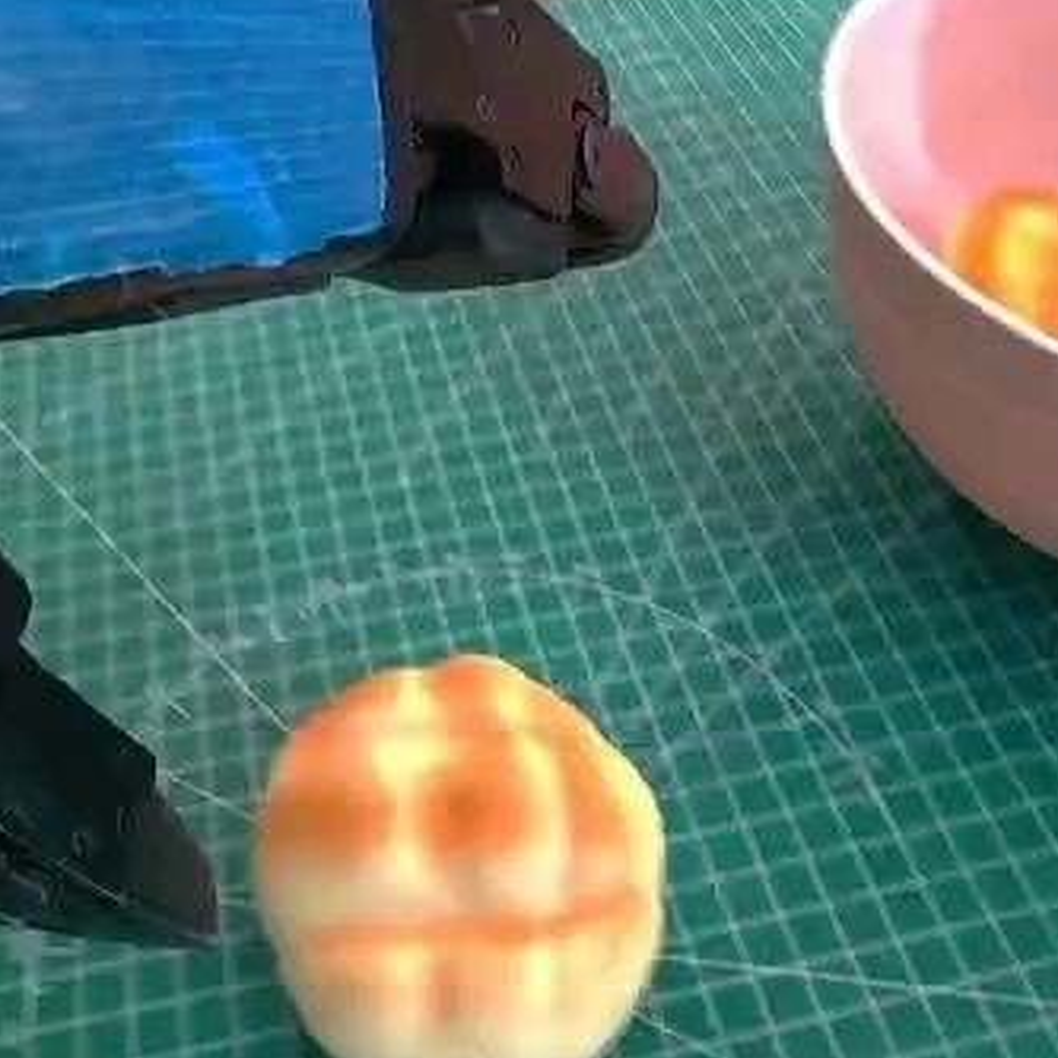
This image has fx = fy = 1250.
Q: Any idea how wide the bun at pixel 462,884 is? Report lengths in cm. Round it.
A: The estimated width of the bun at pixel 462,884 is 7 cm.
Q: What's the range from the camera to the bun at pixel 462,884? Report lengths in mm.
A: The bun at pixel 462,884 sits 192 mm from the camera.
